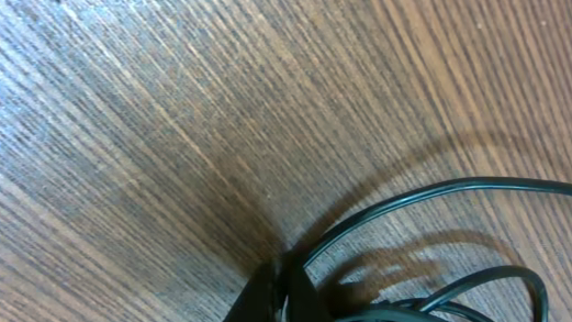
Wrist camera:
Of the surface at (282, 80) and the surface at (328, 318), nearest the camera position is the surface at (328, 318).
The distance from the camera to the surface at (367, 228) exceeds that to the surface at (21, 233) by 0.022 m.
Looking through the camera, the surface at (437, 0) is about 0.091 m away.
